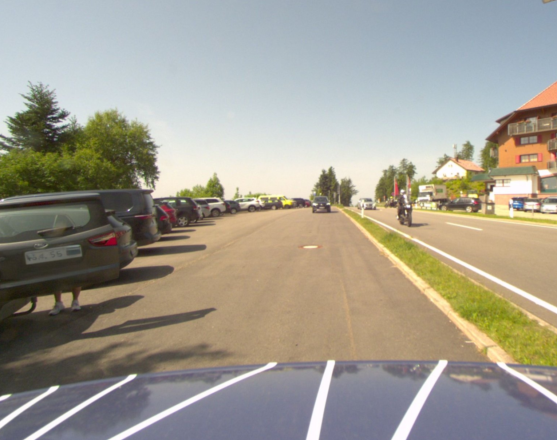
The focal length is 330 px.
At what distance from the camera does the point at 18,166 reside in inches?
790

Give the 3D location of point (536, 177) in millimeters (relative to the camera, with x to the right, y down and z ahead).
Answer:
(39777, -6366, 44883)

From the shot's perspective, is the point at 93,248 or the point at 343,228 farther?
the point at 343,228

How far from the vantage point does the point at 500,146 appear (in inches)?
1920

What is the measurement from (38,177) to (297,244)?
17465mm

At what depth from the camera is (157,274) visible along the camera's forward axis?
8011mm

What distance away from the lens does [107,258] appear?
419 cm

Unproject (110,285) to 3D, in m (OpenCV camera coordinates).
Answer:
(-1.89, 0.74, 4.30)

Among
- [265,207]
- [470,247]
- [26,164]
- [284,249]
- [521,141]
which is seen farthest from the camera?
[521,141]

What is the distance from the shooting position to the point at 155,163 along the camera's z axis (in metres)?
28.2

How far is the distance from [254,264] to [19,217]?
6.91 m

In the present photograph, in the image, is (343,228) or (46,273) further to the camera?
(343,228)

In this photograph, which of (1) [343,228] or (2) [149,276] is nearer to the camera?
(2) [149,276]

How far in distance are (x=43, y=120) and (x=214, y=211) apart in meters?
12.6

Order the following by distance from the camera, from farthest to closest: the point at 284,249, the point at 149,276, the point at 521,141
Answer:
the point at 521,141 > the point at 284,249 > the point at 149,276

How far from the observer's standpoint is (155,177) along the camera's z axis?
92.7 feet

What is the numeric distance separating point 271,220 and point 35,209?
14824 mm

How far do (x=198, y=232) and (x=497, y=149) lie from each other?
53.9 m

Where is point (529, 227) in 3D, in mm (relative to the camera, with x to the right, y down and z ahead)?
(11676, 390, 13736)

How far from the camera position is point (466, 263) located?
7.12 m

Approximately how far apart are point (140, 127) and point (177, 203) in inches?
484

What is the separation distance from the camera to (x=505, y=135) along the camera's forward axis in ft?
158

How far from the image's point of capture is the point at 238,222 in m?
22.0
